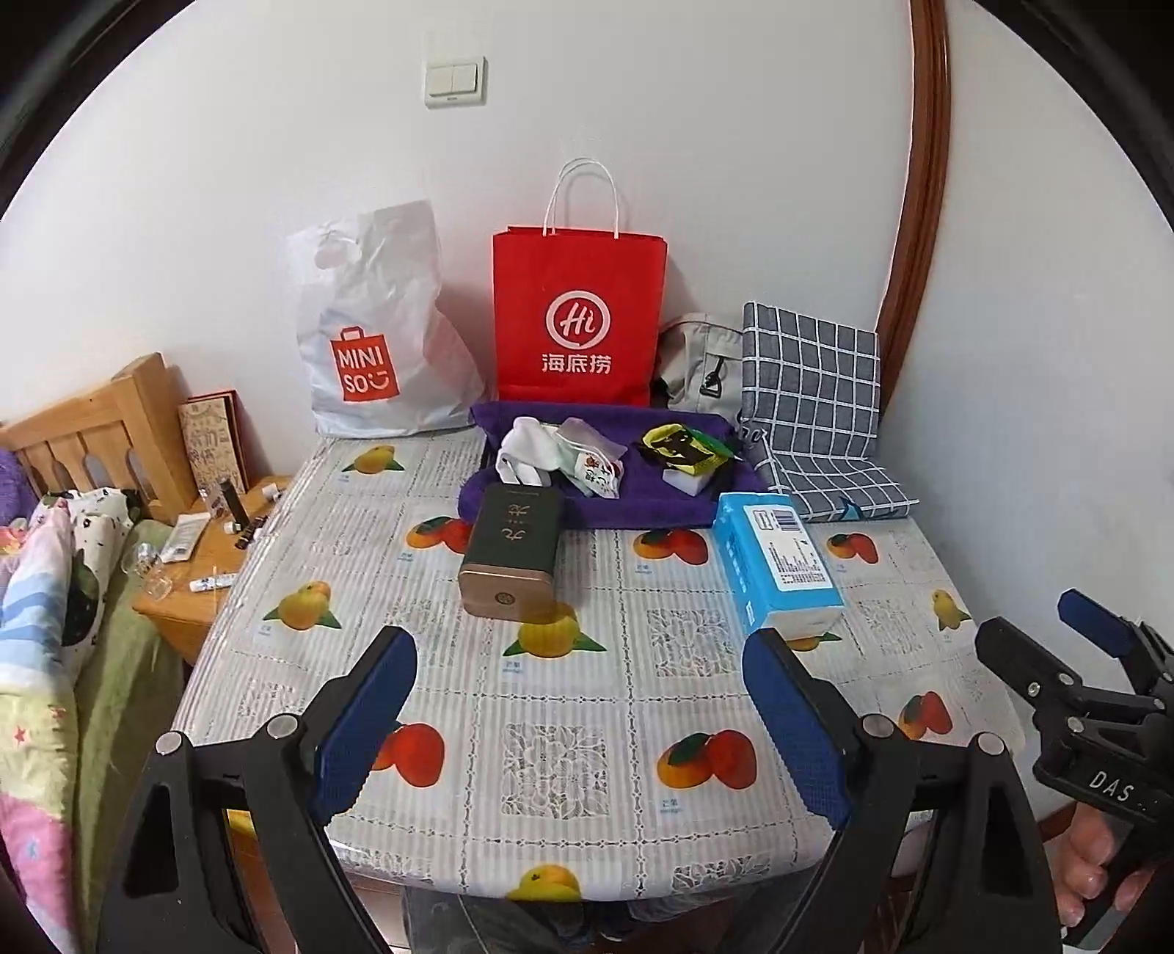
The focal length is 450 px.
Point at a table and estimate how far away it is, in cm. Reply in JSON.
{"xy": [573, 764], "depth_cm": 30.0}
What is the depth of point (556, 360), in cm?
60.6
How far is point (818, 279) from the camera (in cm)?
64.1
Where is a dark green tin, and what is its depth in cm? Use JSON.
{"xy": [512, 547], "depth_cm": 38.1}
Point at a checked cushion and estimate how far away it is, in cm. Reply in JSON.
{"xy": [811, 368], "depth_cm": 57.4}
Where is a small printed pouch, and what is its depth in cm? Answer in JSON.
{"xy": [596, 474], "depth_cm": 52.0}
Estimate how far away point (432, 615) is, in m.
0.394
